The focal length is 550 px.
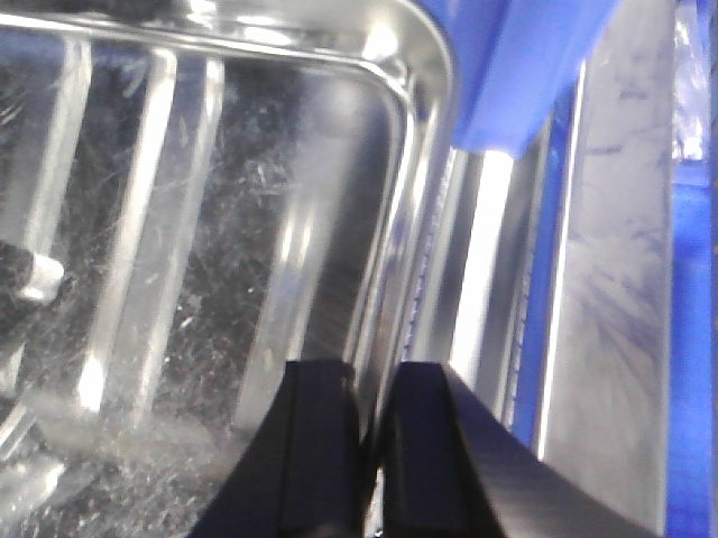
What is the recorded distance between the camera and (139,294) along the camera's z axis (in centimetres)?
18.2

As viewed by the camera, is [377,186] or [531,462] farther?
[377,186]

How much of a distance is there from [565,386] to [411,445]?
96 mm

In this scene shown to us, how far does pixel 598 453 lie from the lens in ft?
0.51

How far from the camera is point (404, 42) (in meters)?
0.17

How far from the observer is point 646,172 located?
200mm

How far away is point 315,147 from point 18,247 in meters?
0.10

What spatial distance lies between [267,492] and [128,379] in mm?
118

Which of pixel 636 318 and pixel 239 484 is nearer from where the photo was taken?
pixel 239 484

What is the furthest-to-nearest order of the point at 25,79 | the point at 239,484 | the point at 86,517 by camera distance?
the point at 25,79, the point at 86,517, the point at 239,484

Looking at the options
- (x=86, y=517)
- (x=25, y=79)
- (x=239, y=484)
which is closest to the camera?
(x=239, y=484)

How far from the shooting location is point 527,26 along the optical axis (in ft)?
0.45

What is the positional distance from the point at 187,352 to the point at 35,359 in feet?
0.16

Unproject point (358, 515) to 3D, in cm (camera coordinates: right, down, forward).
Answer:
(0.0, 3.6, 7.6)

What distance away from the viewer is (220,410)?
0.561 ft

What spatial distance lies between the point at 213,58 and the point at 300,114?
39mm

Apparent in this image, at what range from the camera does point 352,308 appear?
6.76 inches

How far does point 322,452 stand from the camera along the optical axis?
83 millimetres

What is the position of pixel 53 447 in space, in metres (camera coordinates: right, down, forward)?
(-0.093, 0.060, 0.170)

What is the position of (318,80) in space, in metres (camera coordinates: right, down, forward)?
(-0.014, -0.058, 0.189)

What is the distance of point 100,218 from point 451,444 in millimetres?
150

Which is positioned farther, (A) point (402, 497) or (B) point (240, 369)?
(B) point (240, 369)

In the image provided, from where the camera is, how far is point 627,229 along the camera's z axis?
191mm
